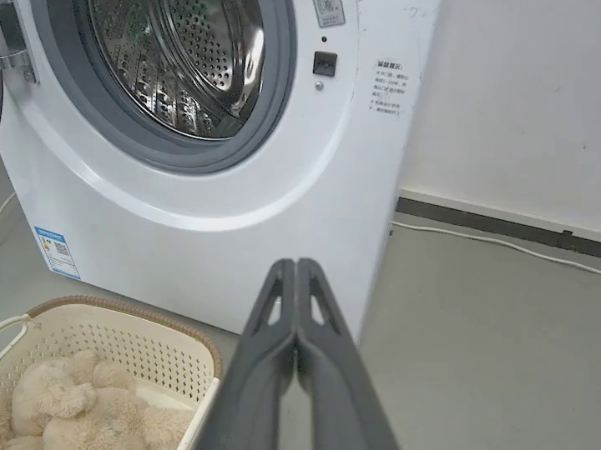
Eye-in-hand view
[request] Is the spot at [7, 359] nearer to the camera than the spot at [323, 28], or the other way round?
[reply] The spot at [323, 28].
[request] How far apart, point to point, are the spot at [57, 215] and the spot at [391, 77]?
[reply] 22.7 inches.
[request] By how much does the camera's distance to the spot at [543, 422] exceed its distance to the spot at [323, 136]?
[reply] 6.8 inches.
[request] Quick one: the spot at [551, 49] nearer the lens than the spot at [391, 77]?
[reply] No.
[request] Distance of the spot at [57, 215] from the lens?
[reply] 26.4 inches.
